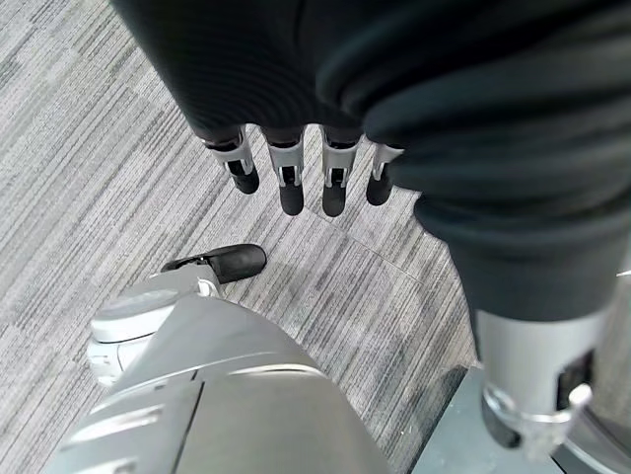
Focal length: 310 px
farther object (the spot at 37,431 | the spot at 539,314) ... the spot at 37,431
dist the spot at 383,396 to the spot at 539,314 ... 57.4 cm
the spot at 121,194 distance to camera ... 52.0 cm
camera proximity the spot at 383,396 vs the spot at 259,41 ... the spot at 259,41
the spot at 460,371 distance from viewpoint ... 61.0 cm
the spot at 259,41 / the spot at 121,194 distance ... 56.4 cm
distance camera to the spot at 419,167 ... 6.3 cm
